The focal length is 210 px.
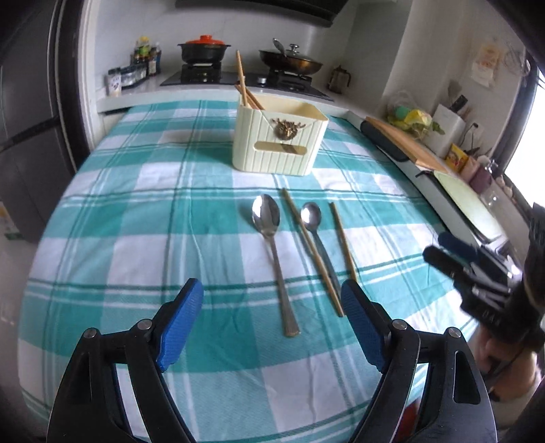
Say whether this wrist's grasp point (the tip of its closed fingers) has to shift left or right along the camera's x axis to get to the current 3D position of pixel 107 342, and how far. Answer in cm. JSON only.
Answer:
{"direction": "left", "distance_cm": 6.7}

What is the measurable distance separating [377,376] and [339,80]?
55.39 inches

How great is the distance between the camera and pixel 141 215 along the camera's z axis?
0.887 ft

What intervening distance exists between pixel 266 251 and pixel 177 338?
0.667ft

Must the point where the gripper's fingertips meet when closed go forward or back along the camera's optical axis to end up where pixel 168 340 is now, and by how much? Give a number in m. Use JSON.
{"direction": "back", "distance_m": 0.063}

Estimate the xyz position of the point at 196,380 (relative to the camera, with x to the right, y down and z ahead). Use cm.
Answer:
(-7.2, 14.8, 15.2)

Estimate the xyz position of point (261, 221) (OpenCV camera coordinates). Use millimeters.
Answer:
(-14, -6, 297)

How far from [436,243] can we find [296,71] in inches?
35.17

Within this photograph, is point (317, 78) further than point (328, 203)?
Yes

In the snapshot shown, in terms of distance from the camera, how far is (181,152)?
0.40 m

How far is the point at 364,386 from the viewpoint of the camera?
16.7 cm

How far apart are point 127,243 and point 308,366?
268 millimetres

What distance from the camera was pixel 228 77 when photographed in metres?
0.80

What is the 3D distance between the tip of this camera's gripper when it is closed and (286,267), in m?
0.14

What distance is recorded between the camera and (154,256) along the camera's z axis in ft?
0.77

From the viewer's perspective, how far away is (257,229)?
29.9cm

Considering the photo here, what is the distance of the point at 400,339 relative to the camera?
61 mm

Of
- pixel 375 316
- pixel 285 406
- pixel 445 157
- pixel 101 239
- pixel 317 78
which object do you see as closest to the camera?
pixel 375 316

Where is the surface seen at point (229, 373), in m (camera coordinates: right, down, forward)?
(-0.040, 0.143, 0.165)

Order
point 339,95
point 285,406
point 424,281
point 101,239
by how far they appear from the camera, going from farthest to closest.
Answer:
point 339,95 → point 424,281 → point 101,239 → point 285,406

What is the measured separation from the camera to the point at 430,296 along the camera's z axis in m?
0.27

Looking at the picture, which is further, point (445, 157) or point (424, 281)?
point (445, 157)

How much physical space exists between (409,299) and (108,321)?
0.41m

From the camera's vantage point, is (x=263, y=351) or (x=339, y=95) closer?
(x=263, y=351)

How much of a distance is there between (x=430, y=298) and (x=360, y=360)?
0.19 m

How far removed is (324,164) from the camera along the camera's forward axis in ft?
1.55

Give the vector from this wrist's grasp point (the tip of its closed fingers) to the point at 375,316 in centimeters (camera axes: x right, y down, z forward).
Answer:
(4.6, 0.5, -5.3)
